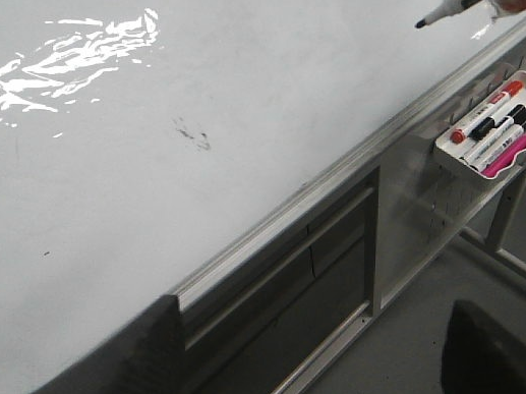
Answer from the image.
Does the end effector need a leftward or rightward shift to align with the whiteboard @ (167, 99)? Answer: It's left for the whiteboard @ (167, 99).
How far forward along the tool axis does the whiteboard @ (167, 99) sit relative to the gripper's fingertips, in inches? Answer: 9.0in in the pointing direction.
